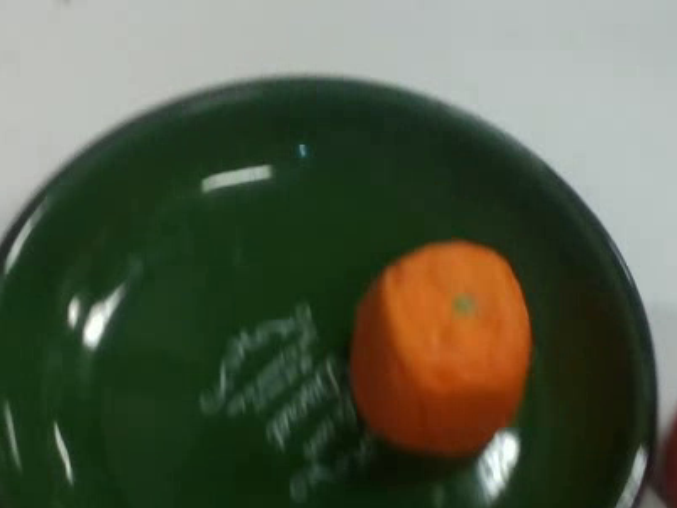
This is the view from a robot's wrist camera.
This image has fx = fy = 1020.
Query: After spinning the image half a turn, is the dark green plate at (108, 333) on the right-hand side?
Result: yes
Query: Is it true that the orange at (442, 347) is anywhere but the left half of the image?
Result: yes
